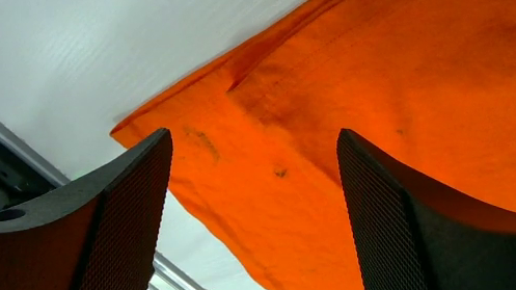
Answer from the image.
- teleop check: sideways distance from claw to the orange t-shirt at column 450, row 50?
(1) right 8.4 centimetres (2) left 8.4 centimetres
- (1)
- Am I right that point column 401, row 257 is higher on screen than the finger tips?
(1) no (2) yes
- (1)
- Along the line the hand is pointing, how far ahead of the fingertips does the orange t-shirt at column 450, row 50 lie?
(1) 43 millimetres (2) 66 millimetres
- (1)
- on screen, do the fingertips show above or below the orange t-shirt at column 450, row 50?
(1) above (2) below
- (2)
